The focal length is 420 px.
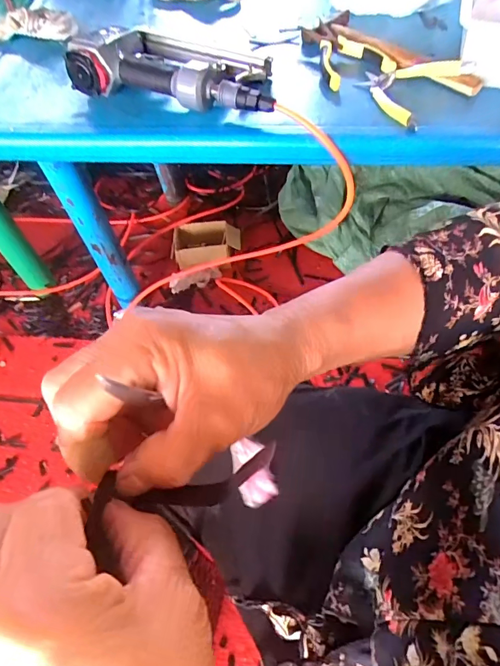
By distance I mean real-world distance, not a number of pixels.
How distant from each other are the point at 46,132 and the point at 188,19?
0.433 metres

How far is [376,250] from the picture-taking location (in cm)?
100.6

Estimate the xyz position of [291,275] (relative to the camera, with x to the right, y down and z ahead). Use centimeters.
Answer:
(10.6, -14.7, 107.0)

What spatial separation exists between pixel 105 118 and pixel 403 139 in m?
0.397

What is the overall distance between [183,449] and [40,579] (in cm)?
6.2

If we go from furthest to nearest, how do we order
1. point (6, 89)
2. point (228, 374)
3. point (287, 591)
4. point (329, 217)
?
point (329, 217) > point (6, 89) > point (287, 591) > point (228, 374)

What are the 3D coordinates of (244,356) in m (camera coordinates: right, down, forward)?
(-0.002, 0.010, 0.170)

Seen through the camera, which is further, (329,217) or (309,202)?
(309,202)

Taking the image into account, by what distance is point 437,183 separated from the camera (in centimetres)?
100.2

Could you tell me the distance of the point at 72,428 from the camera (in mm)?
153

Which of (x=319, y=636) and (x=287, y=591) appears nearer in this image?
(x=319, y=636)

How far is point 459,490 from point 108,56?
649mm

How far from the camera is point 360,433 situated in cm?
36.0

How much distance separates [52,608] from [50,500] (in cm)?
3.7

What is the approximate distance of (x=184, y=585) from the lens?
133 mm

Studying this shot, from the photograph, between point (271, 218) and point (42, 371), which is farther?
point (271, 218)

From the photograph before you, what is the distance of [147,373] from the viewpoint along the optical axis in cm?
15.7

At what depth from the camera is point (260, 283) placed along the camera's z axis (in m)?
1.080

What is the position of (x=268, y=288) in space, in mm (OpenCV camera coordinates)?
(48, -113, 1072)

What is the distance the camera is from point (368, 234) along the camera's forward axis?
3.334ft

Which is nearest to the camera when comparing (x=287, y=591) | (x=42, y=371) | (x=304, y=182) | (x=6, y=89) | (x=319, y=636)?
(x=319, y=636)

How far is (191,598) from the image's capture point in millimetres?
131

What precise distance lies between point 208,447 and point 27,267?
3.244 ft
